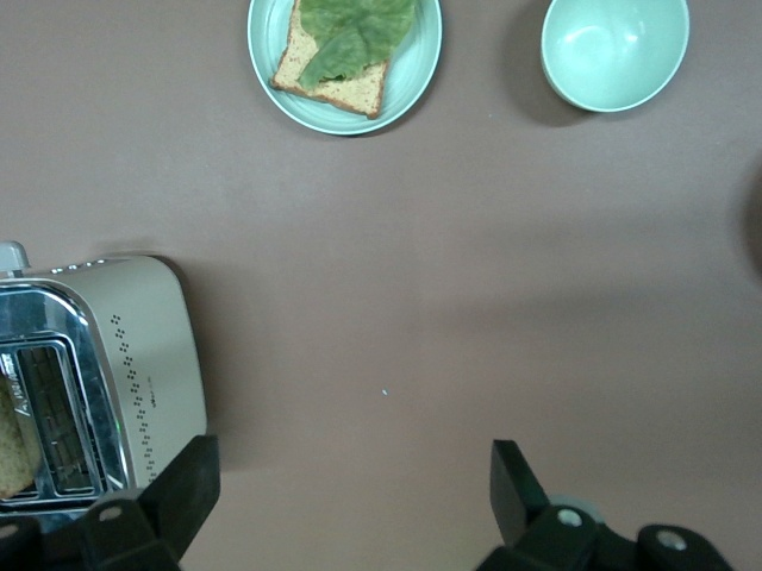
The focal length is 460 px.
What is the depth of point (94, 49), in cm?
50.4
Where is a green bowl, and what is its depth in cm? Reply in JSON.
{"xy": [613, 49], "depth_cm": 47.1}
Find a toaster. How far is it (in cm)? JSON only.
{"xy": [118, 368], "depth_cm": 40.6}
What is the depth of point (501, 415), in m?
0.56
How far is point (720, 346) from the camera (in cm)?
53.6
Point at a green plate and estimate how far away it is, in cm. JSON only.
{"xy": [261, 49], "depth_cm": 48.4}
